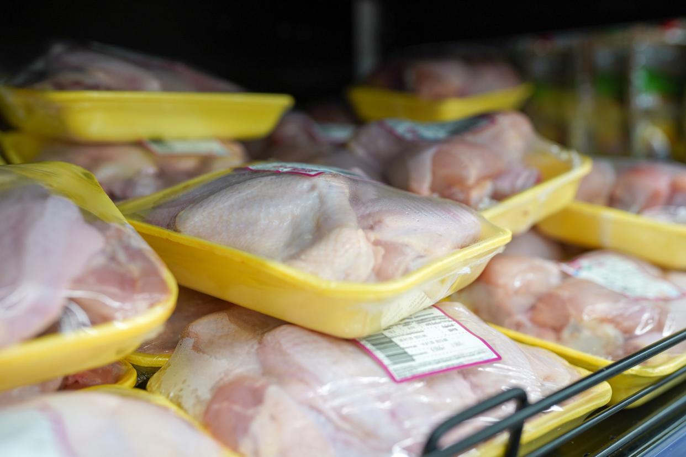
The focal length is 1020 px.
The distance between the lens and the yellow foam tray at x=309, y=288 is 554 millimeters.
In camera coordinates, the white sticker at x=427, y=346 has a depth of 595 millimeters.
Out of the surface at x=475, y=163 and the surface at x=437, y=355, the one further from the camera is the surface at x=475, y=163.
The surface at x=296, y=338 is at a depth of 586 millimeters.
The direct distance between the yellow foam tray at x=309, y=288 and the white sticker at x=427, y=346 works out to 87 millimeters.
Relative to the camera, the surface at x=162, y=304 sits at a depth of 517 millimeters.
